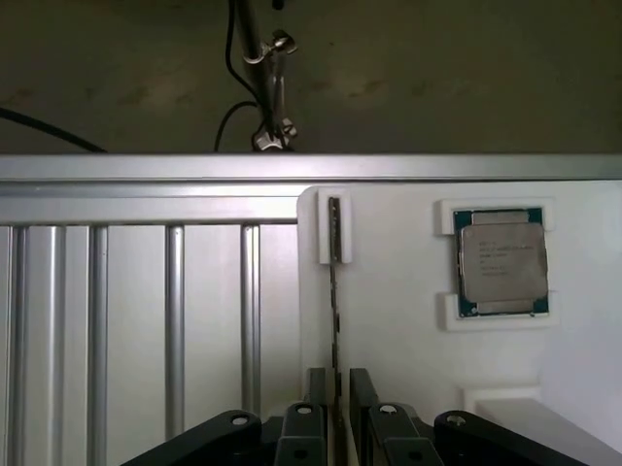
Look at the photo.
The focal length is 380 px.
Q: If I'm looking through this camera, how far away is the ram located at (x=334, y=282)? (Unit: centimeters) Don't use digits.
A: Nineteen centimetres.
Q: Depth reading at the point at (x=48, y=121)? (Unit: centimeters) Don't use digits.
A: One hundred seven centimetres.
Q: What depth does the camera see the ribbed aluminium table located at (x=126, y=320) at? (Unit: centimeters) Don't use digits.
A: Twenty centimetres.
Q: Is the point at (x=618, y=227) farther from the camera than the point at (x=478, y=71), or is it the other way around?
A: The point at (x=478, y=71).
